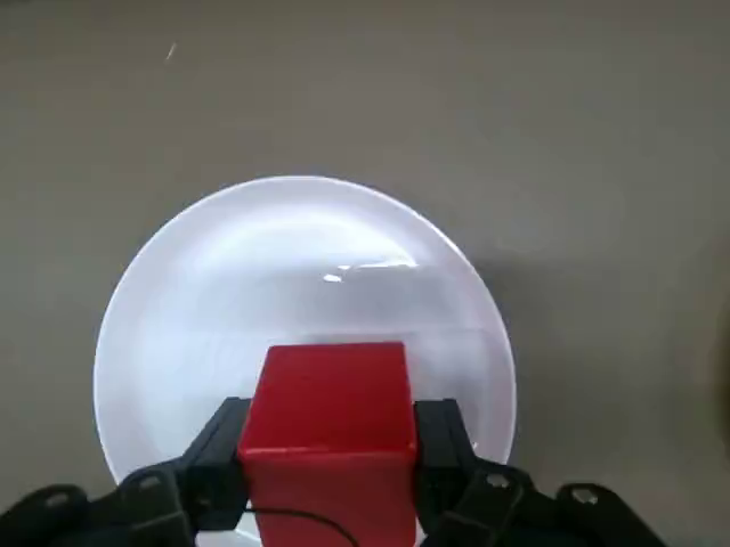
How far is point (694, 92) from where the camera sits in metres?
0.188

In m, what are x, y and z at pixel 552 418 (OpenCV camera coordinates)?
(0.082, 0.062, 0.195)

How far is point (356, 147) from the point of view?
0.203 m

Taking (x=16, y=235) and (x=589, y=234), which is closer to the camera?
(x=589, y=234)

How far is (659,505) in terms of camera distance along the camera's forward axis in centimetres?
19.0

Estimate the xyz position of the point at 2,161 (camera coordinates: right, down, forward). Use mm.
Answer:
(-184, -59, 221)

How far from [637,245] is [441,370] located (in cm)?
10.1

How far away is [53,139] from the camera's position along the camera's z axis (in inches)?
8.58

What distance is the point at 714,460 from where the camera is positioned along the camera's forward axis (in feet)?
0.616

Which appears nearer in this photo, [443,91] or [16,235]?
[443,91]

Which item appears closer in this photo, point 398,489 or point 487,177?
point 398,489

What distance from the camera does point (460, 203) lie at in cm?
19.8

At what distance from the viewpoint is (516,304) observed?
196 millimetres

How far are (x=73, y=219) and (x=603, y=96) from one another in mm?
256

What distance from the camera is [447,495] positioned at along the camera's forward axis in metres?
0.108

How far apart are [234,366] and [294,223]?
0.234ft

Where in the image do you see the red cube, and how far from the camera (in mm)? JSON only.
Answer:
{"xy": [331, 417], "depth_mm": 123}

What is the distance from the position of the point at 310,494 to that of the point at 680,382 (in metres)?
0.167

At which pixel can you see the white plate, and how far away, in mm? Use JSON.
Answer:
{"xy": [228, 286], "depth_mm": 203}
